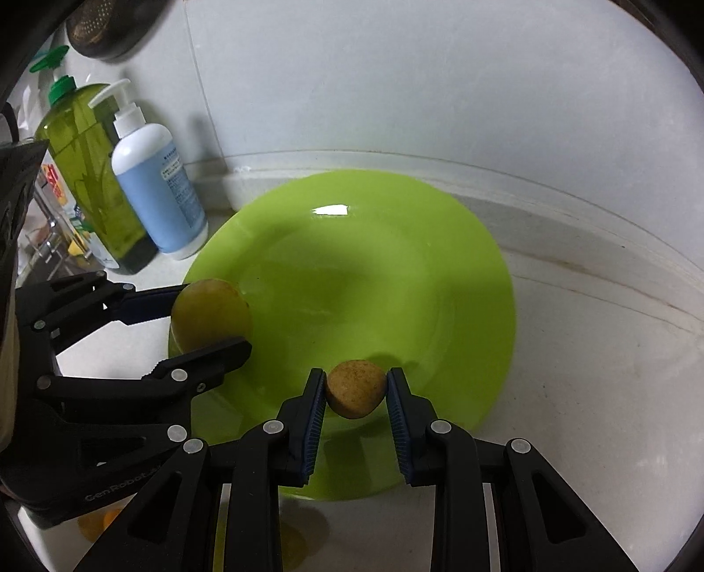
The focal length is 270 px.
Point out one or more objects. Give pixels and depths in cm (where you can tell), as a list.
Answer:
- green bottle (93, 176)
- small tan fruit (355, 387): 10.2 cm

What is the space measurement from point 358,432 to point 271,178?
215 mm

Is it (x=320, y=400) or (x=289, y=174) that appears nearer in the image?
(x=320, y=400)

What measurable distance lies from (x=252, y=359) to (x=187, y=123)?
24.5 centimetres

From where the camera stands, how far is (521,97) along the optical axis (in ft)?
0.38

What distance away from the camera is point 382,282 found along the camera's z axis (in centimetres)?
17.3

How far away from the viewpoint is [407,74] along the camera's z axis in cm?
13.0

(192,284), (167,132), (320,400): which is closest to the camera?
(320,400)

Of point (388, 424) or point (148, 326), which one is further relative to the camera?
point (148, 326)

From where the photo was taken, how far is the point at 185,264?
0.22m

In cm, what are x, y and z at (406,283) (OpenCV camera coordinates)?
(3.2, -1.2, 16.8)

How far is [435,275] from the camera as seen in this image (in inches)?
6.33

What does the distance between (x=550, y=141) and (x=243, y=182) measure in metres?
0.27

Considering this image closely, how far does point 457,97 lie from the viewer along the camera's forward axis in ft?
0.44

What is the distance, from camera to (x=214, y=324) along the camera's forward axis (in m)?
0.12

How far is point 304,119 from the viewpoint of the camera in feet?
0.58

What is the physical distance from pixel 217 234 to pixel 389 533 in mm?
227

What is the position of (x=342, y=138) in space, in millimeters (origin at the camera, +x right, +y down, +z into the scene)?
(-10, -129, 186)
